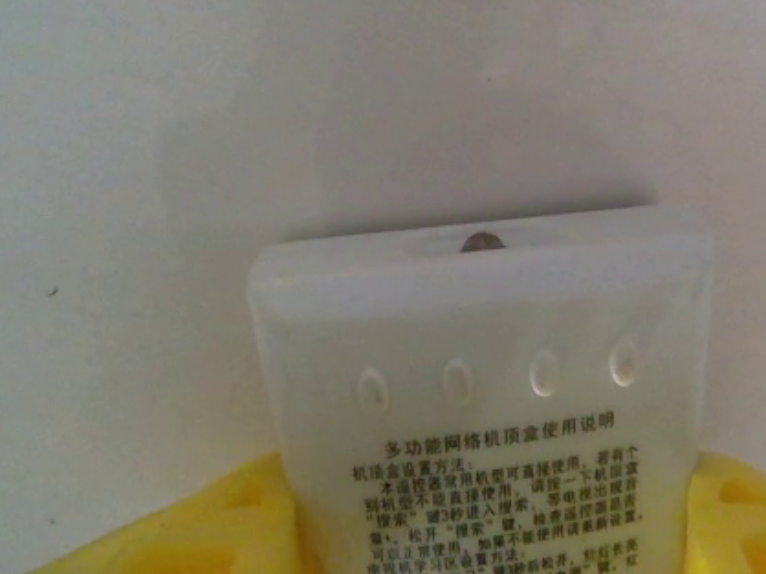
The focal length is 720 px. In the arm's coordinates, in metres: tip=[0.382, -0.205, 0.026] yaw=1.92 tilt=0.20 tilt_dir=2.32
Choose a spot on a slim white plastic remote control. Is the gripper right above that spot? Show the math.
Slim white plastic remote control: at (486, 345)
Spot straight below the gripper: (498, 502)
Offset right in the image ≈ -0.003 m
Offset up in the image ≈ 0.031 m
Image right, in the arm's axes = (cos(yaw), sin(yaw)) = (cos(1.92), sin(1.92)) = (-0.342, 0.940)
Image up, in the arm's axes = (-sin(yaw), cos(yaw)) = (-0.940, -0.342)
Move = offset right × image right + offset up × image up = -0.003 × (-0.342, 0.940) + 0.031 × (-0.940, -0.342) = (-0.028, -0.013) m
Target = tip + move = (0.382, -0.205) + (-0.028, -0.013) = (0.354, -0.218) m
Length of the move = √((-0.028)² + (-0.013)²) = 0.031 m
Lined up (within 0.02 m)? 0.031 ≥ 0.02, so no
